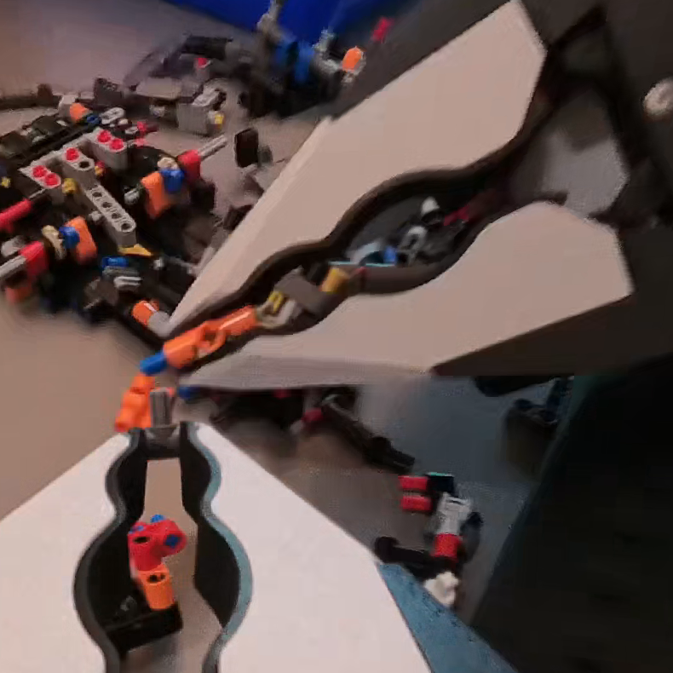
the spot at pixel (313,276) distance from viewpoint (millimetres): 288
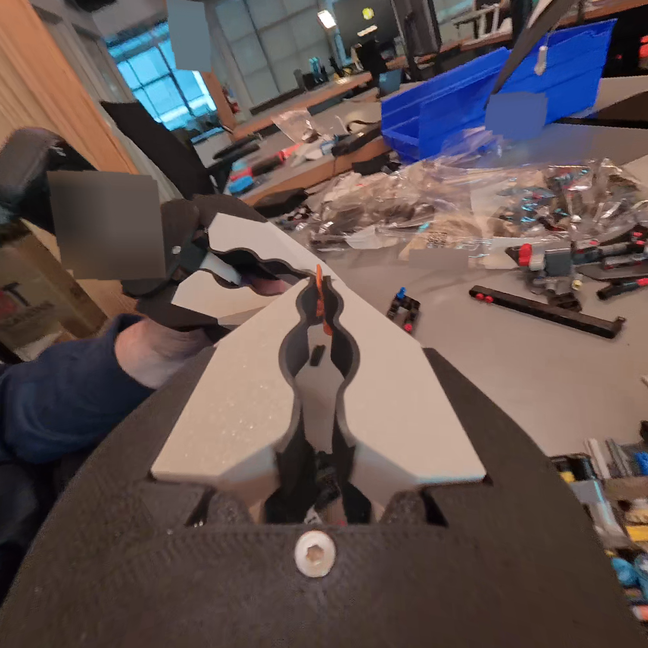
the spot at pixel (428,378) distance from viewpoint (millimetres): 86
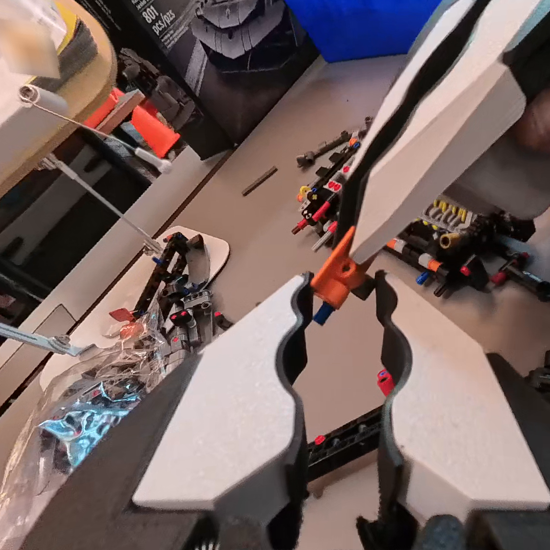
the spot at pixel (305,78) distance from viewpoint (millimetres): 583
